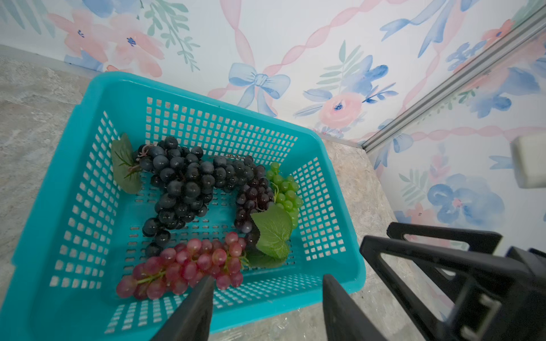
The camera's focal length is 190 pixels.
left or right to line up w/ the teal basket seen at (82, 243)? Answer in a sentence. The lateral correction needed for the teal basket seen at (82, 243) is to the left.
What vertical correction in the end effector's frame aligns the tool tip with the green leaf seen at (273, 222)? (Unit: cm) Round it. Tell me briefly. The gripper should go 10 centimetres down.
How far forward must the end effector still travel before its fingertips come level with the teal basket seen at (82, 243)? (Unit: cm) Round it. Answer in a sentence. Measured along the approach axis, the fingertips are short of the teal basket seen at (82, 243) by 7 centimetres.
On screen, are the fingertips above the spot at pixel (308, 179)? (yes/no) No.
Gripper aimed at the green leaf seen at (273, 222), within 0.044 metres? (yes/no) No.
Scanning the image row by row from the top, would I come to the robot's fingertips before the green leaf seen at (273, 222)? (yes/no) No.
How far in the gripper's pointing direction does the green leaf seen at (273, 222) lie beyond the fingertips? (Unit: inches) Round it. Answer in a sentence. For the fingertips to be even with the green leaf seen at (273, 222), the arm must advance 6 inches.
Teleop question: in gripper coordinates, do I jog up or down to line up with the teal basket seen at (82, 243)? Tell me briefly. Shift down.
